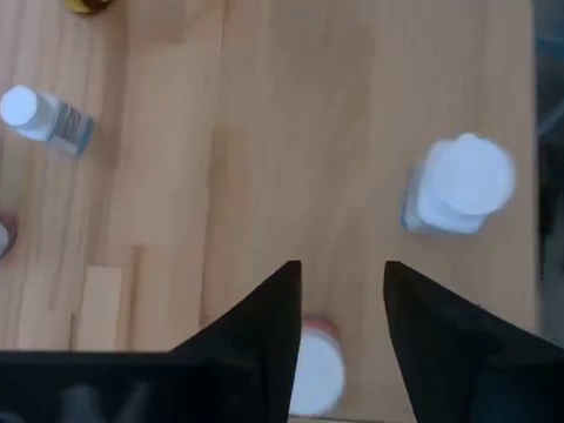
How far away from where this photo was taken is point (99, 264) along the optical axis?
17.49 inches

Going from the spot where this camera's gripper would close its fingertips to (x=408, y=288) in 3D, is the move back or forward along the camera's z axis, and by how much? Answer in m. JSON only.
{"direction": "back", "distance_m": 0.024}

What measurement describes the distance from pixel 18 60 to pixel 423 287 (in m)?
0.575

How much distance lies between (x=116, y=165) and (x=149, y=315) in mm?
176

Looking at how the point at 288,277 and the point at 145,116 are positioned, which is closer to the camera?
the point at 288,277

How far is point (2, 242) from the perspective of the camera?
17.51 inches

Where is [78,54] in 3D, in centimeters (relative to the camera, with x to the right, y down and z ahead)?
(-24.6, -19.0, 48.0)

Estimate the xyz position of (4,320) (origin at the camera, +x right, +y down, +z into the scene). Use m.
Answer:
(-0.313, 0.123, 0.451)

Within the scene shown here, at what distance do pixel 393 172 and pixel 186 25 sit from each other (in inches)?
13.33

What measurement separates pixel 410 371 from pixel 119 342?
16.45 inches

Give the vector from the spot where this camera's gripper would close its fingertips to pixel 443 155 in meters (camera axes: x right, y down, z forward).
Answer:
(0.063, -0.048, 0.078)

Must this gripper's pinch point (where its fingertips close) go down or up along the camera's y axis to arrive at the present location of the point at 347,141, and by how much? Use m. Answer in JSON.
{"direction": "up", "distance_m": 0.071}

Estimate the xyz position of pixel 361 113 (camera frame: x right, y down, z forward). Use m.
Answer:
(0.058, -0.072, 0.275)

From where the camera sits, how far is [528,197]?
25.4 centimetres

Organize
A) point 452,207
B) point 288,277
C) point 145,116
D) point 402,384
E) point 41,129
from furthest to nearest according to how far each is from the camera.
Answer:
point 145,116, point 41,129, point 402,384, point 452,207, point 288,277

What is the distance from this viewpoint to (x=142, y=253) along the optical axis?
43.9cm

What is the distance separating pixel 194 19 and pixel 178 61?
56 mm

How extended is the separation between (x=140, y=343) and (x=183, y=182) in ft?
0.603

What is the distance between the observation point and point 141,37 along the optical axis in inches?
18.55

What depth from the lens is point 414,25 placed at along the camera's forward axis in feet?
0.908

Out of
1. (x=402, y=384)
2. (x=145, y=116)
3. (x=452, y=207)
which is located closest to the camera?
(x=452, y=207)

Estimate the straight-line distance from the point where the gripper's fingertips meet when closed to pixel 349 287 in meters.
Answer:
0.160

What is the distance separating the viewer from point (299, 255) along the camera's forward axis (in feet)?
0.882

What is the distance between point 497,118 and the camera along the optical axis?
0.262 metres

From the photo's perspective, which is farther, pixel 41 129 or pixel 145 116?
pixel 145 116

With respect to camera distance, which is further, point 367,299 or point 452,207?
point 367,299

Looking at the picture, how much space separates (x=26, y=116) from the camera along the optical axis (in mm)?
383
